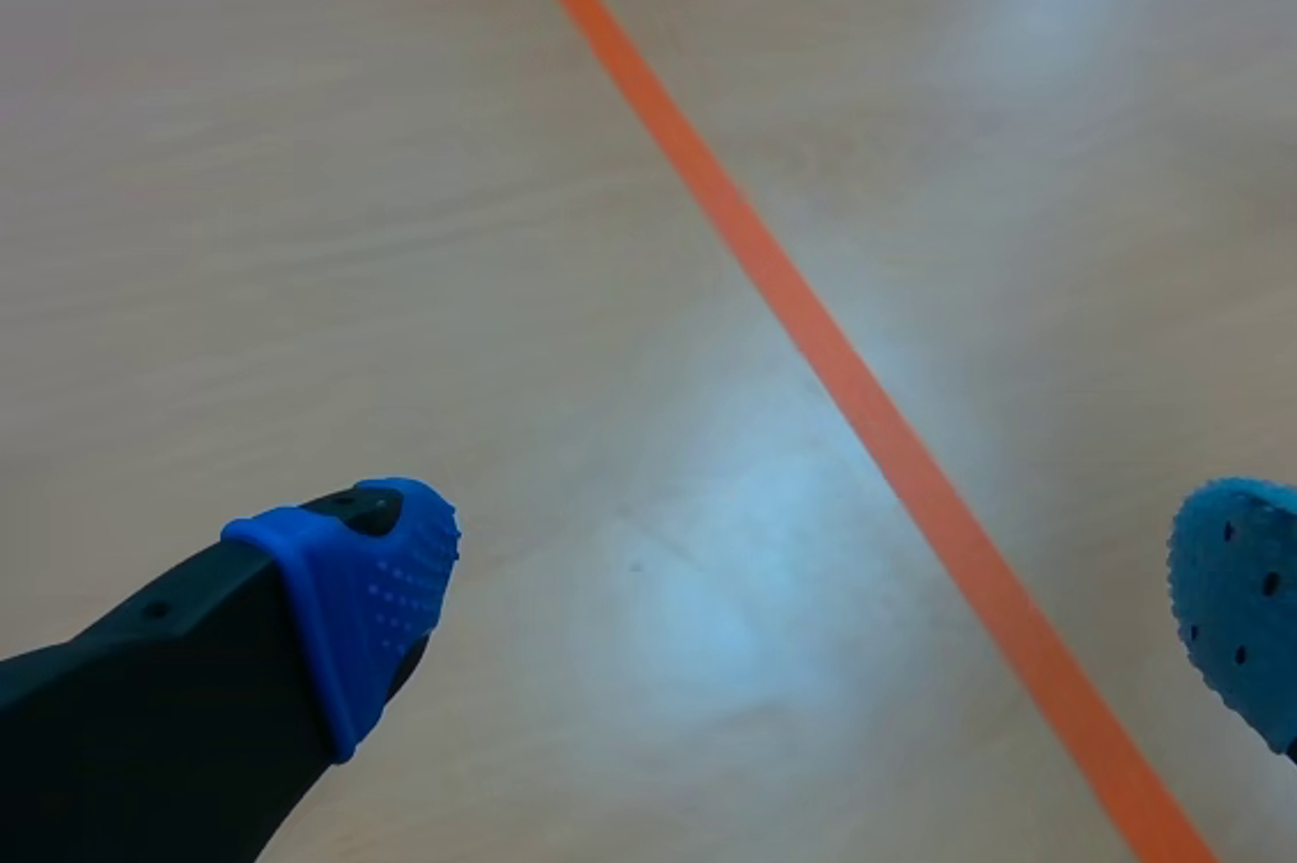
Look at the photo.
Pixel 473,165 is 0.0 centimetres above the tabletop.
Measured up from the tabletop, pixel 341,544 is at 17.0 centimetres.
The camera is 25.2 centimetres above the tabletop.
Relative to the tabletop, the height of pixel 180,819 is 17.2 centimetres.
